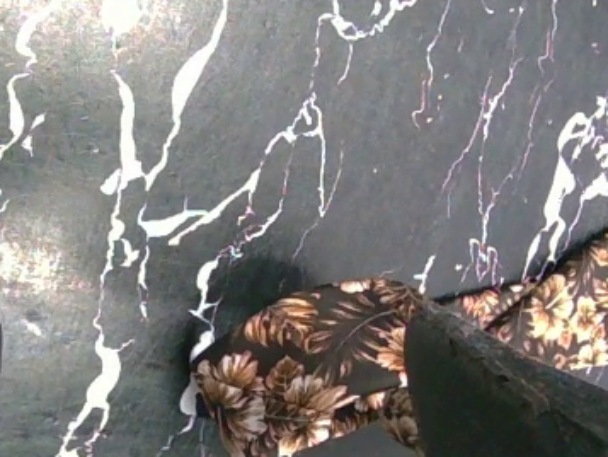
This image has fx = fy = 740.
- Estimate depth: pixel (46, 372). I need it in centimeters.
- Around 20.1cm.
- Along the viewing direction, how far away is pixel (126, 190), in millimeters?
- Approximately 203mm.
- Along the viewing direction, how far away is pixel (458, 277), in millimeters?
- 309mm or so.
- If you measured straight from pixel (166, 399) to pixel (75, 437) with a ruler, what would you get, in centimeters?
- 3.1cm
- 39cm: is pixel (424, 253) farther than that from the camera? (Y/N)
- N
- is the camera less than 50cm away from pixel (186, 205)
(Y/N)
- Y
